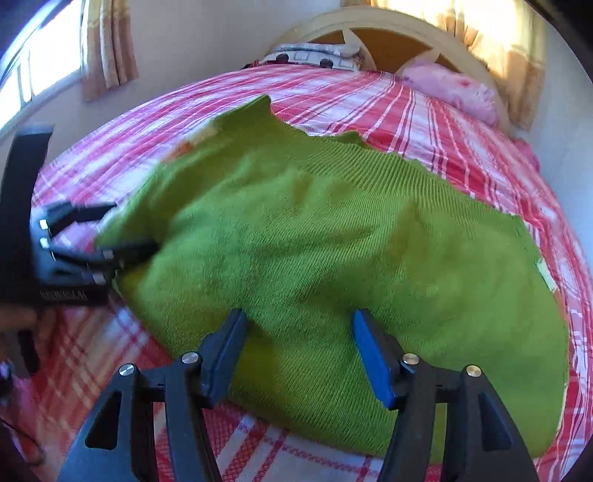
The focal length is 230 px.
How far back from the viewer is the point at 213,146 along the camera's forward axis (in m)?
0.203

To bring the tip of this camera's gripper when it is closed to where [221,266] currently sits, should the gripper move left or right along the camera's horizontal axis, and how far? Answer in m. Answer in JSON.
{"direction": "left", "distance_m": 0.046}

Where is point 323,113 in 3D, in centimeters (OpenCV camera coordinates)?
(4.5, -25.5, 35.4)

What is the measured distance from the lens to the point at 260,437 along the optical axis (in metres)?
0.080

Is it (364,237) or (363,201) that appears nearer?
(364,237)

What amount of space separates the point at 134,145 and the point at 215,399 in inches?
16.68

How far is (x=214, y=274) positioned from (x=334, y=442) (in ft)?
0.362

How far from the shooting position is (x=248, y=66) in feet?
4.107

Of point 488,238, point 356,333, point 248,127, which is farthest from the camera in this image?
point 248,127

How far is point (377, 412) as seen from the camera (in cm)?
8.2

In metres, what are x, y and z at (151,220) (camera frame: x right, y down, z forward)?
(-0.116, -0.026, 0.150)

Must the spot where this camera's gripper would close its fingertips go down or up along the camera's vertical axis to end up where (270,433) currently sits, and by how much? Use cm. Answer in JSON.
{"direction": "down", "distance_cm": 4.8}

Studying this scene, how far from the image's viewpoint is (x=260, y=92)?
0.453 metres

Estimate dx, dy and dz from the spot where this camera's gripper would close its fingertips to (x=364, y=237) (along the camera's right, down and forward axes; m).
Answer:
(0.040, -0.047, 0.007)

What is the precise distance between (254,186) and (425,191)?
16.1 cm

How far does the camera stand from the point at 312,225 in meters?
0.141

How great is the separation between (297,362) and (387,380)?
47 millimetres

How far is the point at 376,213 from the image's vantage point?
0.155 meters

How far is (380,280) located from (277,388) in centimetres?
7.7

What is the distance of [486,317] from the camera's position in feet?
0.342

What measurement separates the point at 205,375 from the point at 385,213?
149mm

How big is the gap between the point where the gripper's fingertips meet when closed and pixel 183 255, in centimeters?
8.4

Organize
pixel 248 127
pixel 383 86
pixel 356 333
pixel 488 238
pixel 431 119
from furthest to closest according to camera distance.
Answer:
pixel 383 86 → pixel 431 119 → pixel 248 127 → pixel 488 238 → pixel 356 333

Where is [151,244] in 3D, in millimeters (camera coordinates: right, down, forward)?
(-107, -7, 139)

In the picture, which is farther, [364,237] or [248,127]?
[248,127]

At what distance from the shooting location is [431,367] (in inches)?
2.51

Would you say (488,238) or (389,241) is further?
(488,238)
